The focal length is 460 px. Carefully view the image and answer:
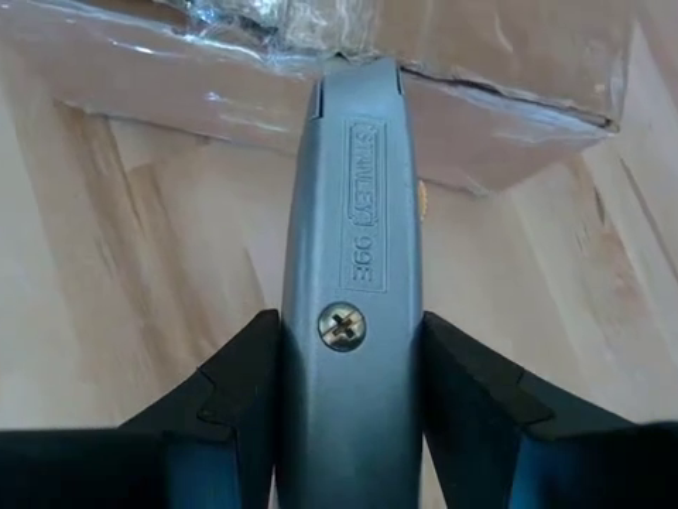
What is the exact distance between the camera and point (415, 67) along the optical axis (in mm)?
147

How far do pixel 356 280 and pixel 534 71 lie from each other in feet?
0.352

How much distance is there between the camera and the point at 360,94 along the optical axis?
11.3cm

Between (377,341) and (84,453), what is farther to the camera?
(377,341)

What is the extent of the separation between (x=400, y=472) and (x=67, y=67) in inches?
7.45

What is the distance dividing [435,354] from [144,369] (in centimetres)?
16.3

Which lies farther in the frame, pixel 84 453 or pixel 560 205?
pixel 560 205

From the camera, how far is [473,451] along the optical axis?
0.243ft

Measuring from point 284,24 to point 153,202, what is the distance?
113mm

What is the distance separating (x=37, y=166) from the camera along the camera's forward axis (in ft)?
0.694

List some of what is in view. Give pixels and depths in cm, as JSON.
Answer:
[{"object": "grey utility knife", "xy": [352, 184], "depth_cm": 10.2}]

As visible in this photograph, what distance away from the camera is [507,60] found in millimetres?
153

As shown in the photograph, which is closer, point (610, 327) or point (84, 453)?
point (84, 453)

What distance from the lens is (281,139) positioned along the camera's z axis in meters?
0.207

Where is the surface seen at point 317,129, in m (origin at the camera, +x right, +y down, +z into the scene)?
(-0.005, -0.029, 0.108)

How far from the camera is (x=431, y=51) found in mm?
150

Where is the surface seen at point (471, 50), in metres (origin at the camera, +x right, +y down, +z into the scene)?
(0.043, -0.066, 0.152)

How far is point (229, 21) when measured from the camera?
0.462 ft
